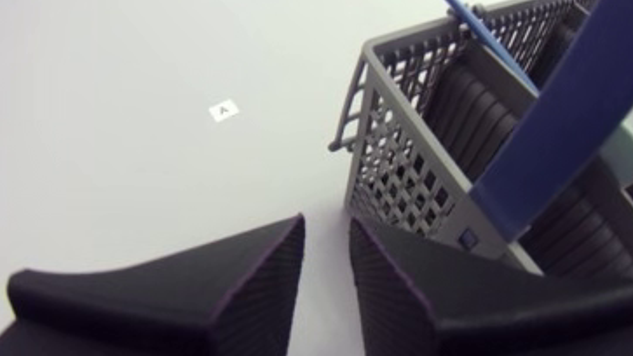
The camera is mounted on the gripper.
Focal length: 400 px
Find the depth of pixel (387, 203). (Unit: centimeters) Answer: Approx. 17.2 cm
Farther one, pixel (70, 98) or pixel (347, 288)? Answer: Pixel (70, 98)
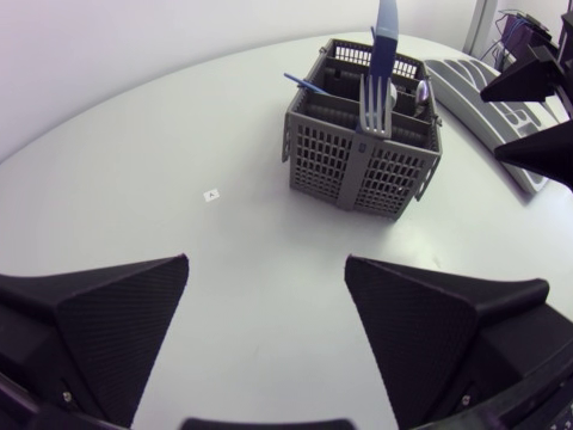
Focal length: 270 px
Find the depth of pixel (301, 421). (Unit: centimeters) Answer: Approx. 19.7 cm
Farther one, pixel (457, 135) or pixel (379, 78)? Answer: Pixel (457, 135)
